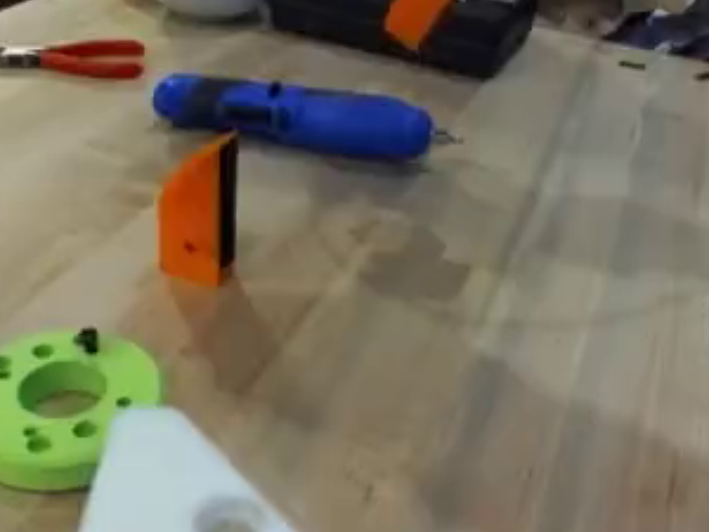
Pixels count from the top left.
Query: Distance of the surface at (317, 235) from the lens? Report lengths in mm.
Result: 544 mm
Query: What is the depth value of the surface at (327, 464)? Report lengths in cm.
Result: 38.1 cm
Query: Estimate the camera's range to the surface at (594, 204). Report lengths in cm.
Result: 62.0 cm
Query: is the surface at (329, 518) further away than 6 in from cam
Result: yes
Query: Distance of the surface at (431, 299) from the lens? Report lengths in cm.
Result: 49.9 cm
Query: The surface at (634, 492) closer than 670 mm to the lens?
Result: yes
